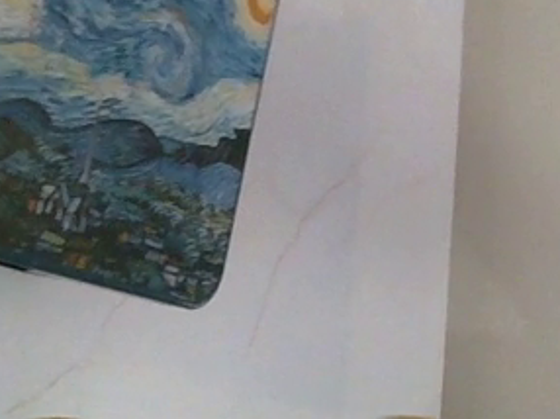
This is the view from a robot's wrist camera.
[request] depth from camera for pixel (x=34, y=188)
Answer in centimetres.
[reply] approximately 18.6 centimetres
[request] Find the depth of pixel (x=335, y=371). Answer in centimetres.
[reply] approximately 50.8 centimetres
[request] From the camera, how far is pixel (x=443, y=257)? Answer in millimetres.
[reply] approximately 674 millimetres
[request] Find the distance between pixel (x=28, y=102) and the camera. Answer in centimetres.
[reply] approximately 18.3 centimetres
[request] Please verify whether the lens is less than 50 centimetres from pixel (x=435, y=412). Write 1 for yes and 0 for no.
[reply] 0
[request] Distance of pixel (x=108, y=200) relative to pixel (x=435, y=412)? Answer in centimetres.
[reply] approximately 53.0 centimetres
